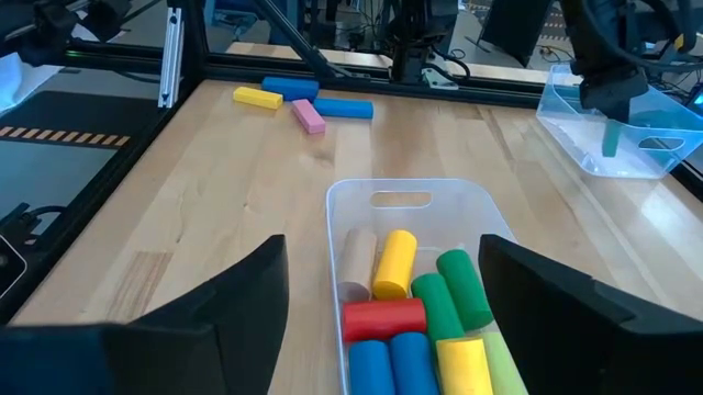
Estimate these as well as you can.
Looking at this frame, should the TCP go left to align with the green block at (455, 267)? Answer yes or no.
No

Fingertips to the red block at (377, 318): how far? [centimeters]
16.8 centimeters

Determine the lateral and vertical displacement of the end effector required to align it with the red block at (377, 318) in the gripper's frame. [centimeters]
Right by 0.8 centimeters / down by 12.0 centimeters

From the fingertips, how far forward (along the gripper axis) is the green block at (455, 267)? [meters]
0.168 meters

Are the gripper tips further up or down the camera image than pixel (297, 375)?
Up

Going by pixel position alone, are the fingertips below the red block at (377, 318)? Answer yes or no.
No

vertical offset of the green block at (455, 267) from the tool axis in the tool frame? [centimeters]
Down by 10.8 centimeters

